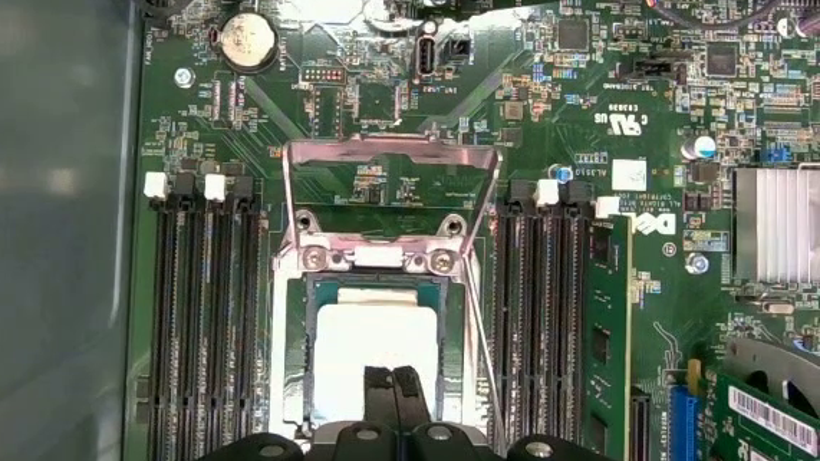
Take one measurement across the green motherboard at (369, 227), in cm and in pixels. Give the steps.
Actual size ≈ 22.6 cm
Edges: (136, 227), (749, 228)
Size in the image = sqrt((749 - 136)^2 + (228 - 227)^2) = 613 px
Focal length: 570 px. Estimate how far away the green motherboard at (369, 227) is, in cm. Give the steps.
Depth = focal length * actual size / size in the image = 570 * 22.6 / 613 = 21.0 cm
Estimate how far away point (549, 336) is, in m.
0.207
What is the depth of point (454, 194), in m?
0.211
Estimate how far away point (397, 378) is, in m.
0.150
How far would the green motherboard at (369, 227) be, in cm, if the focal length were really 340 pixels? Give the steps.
Depth = focal length * actual size / size in the image = 340 * 22.6 / 613 = 12.5 cm
